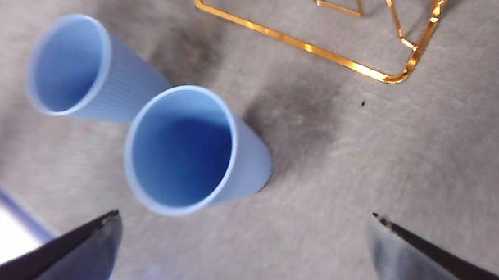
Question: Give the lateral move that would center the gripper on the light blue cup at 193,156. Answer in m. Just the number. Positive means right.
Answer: -0.049

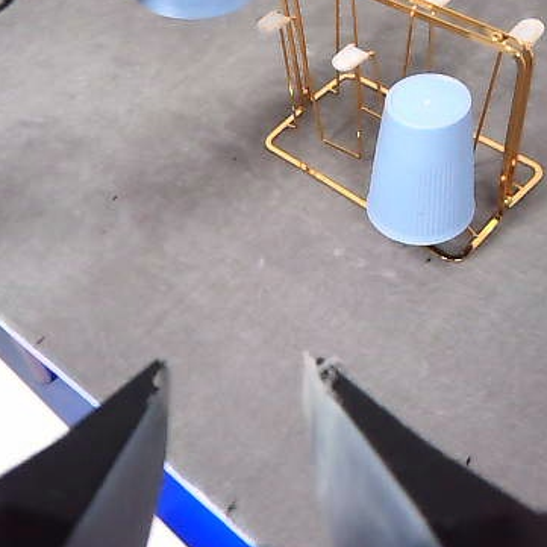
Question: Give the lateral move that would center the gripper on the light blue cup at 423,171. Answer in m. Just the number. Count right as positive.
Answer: +0.118

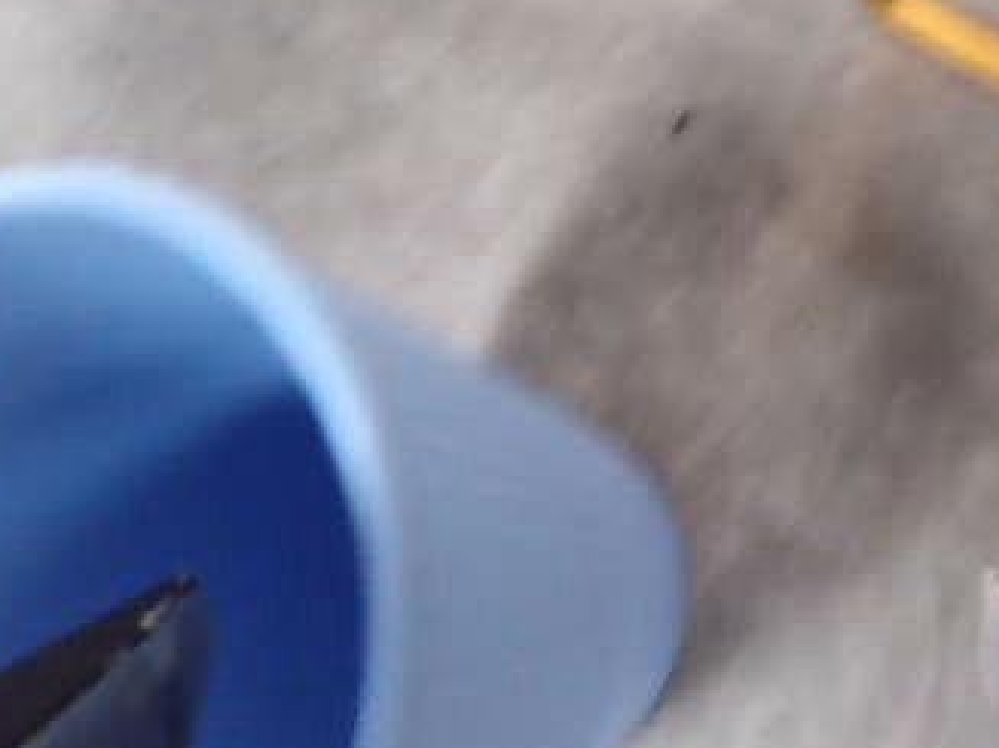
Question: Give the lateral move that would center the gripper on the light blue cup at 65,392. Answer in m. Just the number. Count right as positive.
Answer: -0.066

